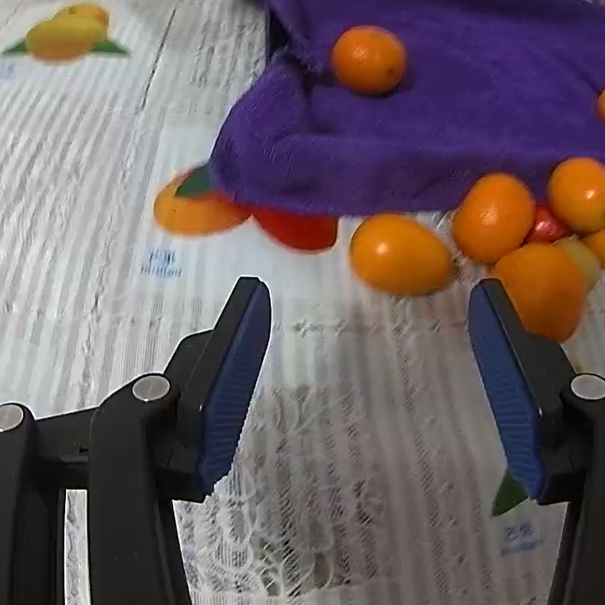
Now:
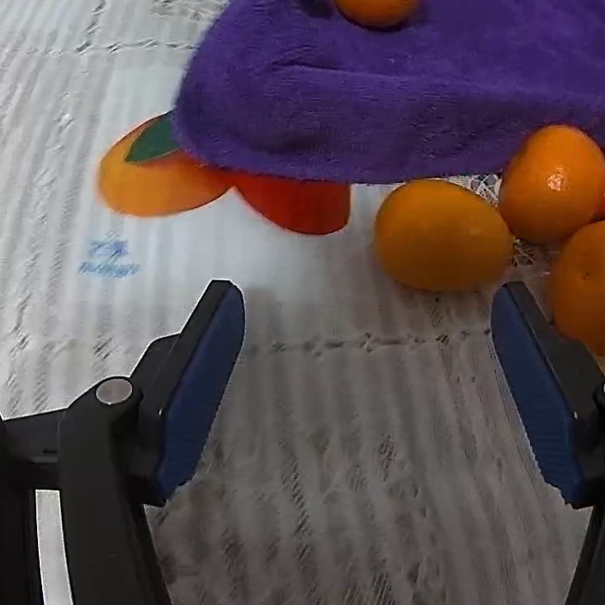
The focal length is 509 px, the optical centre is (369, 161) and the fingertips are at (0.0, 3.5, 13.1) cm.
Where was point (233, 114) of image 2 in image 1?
[252, 167]
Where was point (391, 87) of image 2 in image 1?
[367, 148]
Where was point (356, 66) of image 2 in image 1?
[348, 129]
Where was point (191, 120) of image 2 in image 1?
[222, 170]
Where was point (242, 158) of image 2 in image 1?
[259, 197]
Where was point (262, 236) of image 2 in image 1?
[273, 252]
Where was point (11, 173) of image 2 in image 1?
[89, 202]
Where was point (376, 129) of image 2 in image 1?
[356, 178]
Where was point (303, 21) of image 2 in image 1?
[306, 96]
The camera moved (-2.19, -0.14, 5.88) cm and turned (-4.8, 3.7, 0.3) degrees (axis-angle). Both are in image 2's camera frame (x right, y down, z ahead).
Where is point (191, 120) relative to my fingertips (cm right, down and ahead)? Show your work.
Same point in image 1: (222, 170)
Lens distortion: small
Corrected for the turn = (222, 170) rotated by (4.8, -3.7, -0.3) degrees = (185, 128)
Disparity in y = 128 - 120 = 8 px, too small to triangulate
Depth ≈ 14.6 cm
Right of the camera ≈ -5.4 cm
Down from the camera ≈ -1.2 cm
Offset = (right, down, depth) - fingertips = (-5.4, -1.2, 14.6) - (0.0, 3.5, 13.1) = (-5.4, -4.7, 1.5) cm
If I closed now, would that point be between the fingertips? no
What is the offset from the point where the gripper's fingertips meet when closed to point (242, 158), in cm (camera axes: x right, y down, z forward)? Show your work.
Same point in image 1: (259, 197)
Lens distortion: small
Corrected for the turn = (259, 197) rotated by (4.8, -3.7, -0.3) degrees = (224, 155)
Disparity in x = 224 - 242 = -18 px
Pixels from centre = 224 - 369 = -145 px
Depth = (focal length × move right - pixels from centre × move ahead) / disparity = (509 × (-2.19) - (-145) × 5.88) / (-18) = (-1114.71 - (-852.6)) / (-18) = -262.11 / (-18) = 14.6 cm
Right of the camera = (x - centre x) × depth / focal length = (242 - 369) × 14.6 / 509 = -3.6 cm
Down from the camera = (y - centre y) × depth / focal length = (158 - 161) × 14.6 / 509 = -0.1 cm
Offset = (right, down, depth) - fingertips = (-3.6, -0.1, 14.6) - (0.0, 3.5, 13.1) = (-3.6, -3.6, 1.5) cm
If I closed now, would that point be between the fingertips? no
